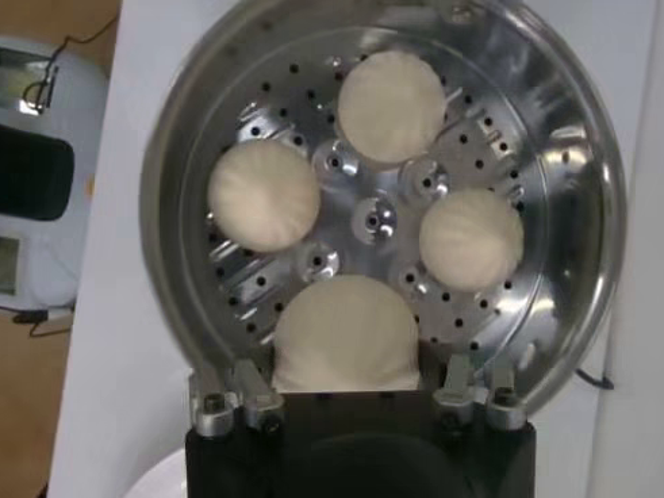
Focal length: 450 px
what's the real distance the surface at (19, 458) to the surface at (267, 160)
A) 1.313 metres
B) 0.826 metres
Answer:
A
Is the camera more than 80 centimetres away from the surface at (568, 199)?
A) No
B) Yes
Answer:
A
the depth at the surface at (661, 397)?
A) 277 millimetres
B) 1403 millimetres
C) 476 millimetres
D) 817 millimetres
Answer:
C
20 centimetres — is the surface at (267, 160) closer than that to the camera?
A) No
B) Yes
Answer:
A
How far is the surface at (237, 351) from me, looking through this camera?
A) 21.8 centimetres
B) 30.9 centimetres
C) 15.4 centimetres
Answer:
B
